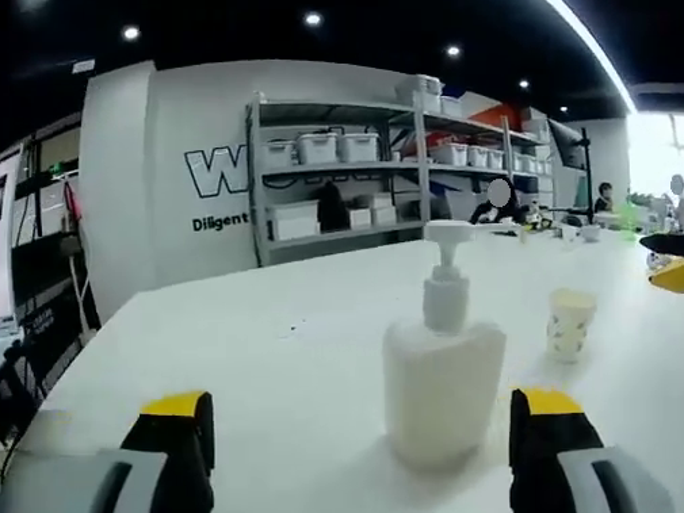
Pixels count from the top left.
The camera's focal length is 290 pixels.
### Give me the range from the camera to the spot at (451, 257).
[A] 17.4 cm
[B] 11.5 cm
[A] 17.4 cm

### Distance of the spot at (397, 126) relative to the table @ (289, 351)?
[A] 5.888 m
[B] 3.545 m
[B] 3.545 m

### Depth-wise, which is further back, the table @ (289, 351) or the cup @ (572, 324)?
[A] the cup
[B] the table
[B] the table

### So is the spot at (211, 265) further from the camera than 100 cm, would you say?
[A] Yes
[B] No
[A] Yes

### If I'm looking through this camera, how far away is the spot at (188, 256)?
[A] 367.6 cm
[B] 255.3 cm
[B] 255.3 cm

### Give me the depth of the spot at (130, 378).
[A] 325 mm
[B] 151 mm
[A] 325 mm

